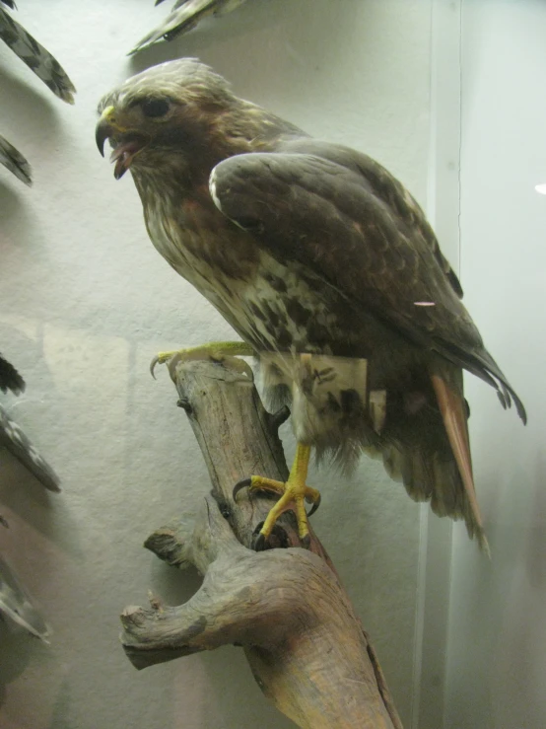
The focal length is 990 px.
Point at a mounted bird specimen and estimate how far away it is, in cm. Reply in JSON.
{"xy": [308, 284], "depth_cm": 78.1}
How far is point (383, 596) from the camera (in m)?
0.952
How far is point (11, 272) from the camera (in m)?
0.943
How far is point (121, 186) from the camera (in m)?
0.970
